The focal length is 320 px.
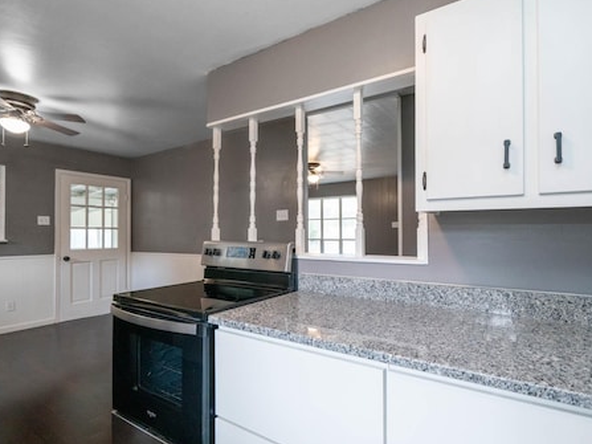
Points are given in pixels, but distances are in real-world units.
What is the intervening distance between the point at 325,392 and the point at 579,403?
2.19 feet

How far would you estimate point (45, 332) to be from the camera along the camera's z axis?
14.3ft

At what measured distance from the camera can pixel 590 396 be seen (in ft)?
1.86

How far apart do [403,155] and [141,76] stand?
209cm

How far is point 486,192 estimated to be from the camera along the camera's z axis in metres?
1.02

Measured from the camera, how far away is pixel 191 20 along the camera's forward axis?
192 cm

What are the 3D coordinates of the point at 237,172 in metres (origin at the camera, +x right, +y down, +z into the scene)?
(-0.65, -0.57, 4.01)

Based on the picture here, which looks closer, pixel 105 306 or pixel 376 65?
pixel 376 65

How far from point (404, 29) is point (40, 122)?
3.15m

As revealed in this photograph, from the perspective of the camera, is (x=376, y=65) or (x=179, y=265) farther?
(x=179, y=265)

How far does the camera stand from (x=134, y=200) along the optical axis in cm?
556

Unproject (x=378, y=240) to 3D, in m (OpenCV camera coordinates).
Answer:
(1.47, 0.33, 5.45)

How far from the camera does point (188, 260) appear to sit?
4614mm

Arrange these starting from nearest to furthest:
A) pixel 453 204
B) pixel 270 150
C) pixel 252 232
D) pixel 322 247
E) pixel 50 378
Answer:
pixel 453 204, pixel 252 232, pixel 50 378, pixel 270 150, pixel 322 247

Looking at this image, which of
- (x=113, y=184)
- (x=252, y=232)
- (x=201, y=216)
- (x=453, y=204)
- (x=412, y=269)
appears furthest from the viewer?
(x=113, y=184)

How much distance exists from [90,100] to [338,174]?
12.7 feet

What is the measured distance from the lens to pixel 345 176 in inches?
250

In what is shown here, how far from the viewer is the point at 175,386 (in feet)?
4.83

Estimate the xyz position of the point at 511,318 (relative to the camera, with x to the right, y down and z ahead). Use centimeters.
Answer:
(84, 38, 113)

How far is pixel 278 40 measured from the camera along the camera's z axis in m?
2.03

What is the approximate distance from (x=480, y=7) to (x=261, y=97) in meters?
1.35

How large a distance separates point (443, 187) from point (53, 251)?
5.23 meters

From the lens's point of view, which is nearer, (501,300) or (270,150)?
(501,300)
